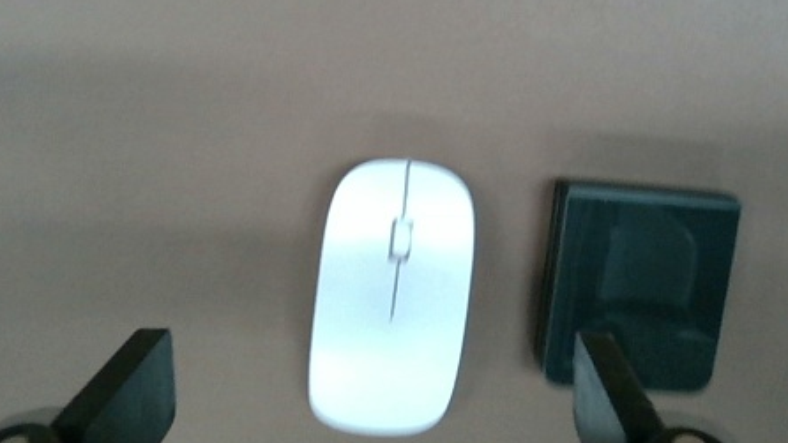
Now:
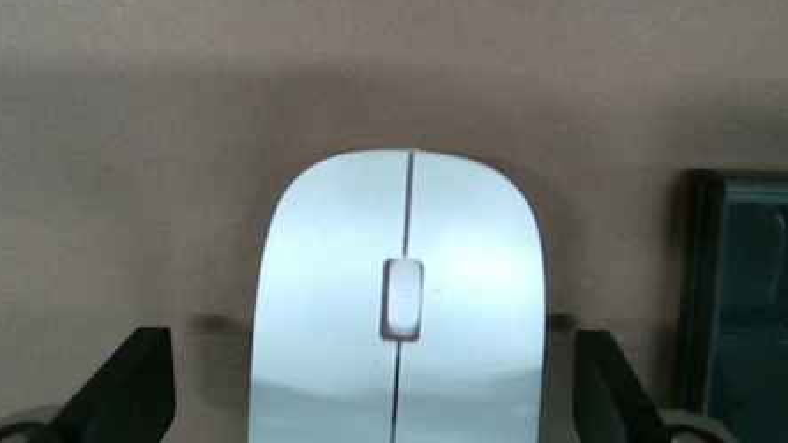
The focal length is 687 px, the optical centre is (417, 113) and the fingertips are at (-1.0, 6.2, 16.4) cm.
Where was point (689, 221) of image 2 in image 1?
[551, 209]
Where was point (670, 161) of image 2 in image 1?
[542, 170]
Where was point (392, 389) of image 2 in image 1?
[393, 286]
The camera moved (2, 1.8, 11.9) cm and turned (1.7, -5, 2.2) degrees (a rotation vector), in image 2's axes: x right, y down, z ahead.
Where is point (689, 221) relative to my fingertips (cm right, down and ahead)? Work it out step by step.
In image 1: (551, 209)
Lens distortion: small
Without the rotation = (551, 209) rotated by (-1.7, 5, -2.2) degrees = (619, 226)
Parallax in x = 619 − 689 = -70 px
Pixels from centre = 619 − 417 = 202 px
Depth = (focal length × move right − pixels from centre × move ahead) / parallax = (687 × 2 − 202 × 11.9) / (-70) = (1374 − 2403.8) / (-70) = -1029.8 / (-70) = 14.7 cm
Right of the camera = (x − centre x) × depth / focal length = (689 − 417) × 14.7 / 687 = 5.8 cm
Down from the camera = (y − centre y) × depth / focal length = (221 − 113) × 14.7 / 687 = 2.3 cm
Offset = (right, down, depth) − fingertips = (5.8, 2.3, 14.7) − (-1.0, 6.2, 16.4) = (6.8, -3.9, -1.7) cm
Is that point where the fingertips would close? no
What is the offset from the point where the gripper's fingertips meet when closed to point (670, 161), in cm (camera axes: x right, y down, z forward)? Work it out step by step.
In image 1: (542, 170)
Lens distortion: small
Without the rotation = (542, 170) rotated by (-1.7, 5, -2.2) degrees = (608, 186)
Parallax in x = 608 − 670 = -62 px
Pixels from centre = 608 − 417 = 191 px
Depth = (focal length × move right − pixels from centre × move ahead) / parallax = (687 × 2 − 191 × 11.9) / (-62) = (1374 − 2272.9) / (-62) = -898.9 / (-62) = 14.5 cm
Right of the camera = (x − centre x) × depth / focal length = (670 − 417) × 14.5 / 687 = 5.3 cm
Down from the camera = (y − centre y) × depth / focal length = (161 − 113) × 14.5 / 687 = 1.0 cm
Offset = (right, down, depth) − fingertips = (5.3, 1.0, 14.5) − (-1.0, 6.2, 16.4) = (6.3, -5.2, -1.9) cm
Is that point where the fingertips would close? no
